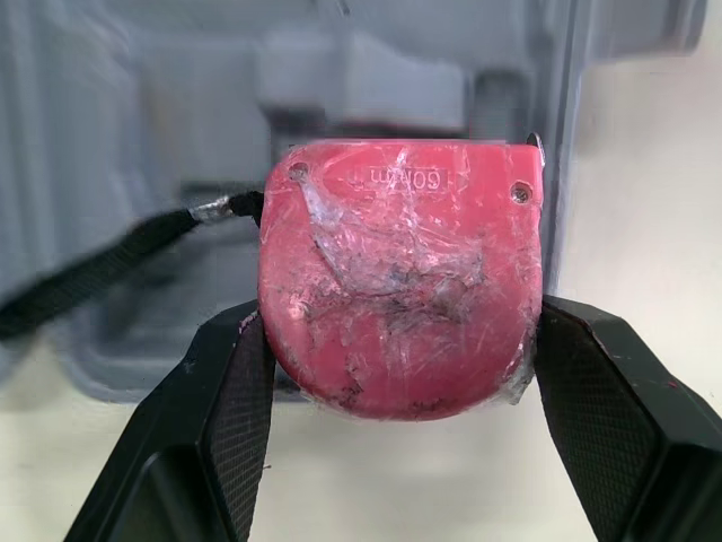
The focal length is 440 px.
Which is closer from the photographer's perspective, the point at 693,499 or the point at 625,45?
the point at 693,499

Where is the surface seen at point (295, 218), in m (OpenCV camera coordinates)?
(-0.014, -0.010, 0.090)

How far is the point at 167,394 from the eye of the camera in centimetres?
6.4

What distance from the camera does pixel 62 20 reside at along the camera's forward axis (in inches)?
3.82

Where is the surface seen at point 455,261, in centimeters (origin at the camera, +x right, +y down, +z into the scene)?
(1.7, -0.1, 8.6)

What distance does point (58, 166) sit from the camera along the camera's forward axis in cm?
9.9

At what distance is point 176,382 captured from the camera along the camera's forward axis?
6.6 centimetres

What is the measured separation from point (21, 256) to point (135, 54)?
0.174 feet

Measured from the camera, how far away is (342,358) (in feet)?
0.28

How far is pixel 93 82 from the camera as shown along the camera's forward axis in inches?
3.93

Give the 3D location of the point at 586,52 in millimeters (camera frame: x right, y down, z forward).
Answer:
(51, -51, 103)

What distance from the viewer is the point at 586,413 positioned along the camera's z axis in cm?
7.4

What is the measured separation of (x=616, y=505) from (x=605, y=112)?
10.0 cm

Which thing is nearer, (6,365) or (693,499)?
(693,499)

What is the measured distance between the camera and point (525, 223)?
3.52 inches

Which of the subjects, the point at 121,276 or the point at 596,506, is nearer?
the point at 596,506

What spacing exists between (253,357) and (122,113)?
2.63 inches

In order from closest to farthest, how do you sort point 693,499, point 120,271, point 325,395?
1. point 693,499
2. point 325,395
3. point 120,271

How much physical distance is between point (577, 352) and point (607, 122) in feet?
0.25

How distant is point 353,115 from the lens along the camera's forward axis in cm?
10.2

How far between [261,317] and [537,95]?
83 mm

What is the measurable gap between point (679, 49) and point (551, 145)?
47 mm

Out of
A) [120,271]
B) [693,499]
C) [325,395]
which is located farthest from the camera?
[120,271]
